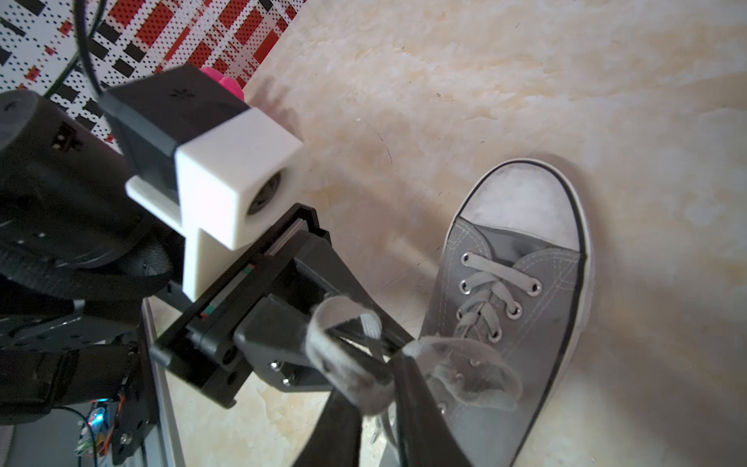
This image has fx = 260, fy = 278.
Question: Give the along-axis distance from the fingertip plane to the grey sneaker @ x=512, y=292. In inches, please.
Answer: around 2 inches

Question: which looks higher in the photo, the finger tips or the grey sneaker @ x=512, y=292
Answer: the grey sneaker @ x=512, y=292

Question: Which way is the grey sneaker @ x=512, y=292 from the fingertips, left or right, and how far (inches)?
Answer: 3 inches to the right

